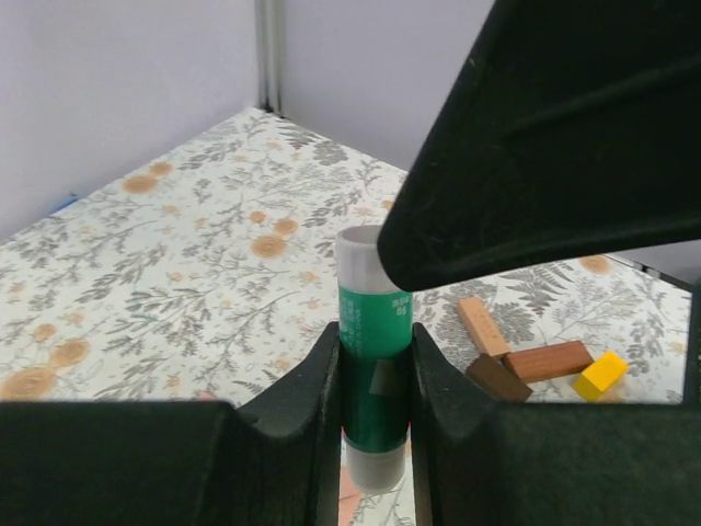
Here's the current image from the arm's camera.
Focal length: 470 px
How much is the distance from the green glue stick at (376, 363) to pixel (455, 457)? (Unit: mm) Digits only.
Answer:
59
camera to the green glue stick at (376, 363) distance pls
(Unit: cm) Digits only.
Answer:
12
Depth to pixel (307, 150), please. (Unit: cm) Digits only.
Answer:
71
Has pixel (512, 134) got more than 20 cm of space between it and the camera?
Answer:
nope
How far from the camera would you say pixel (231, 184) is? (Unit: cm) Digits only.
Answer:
64
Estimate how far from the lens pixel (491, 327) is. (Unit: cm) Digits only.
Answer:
48
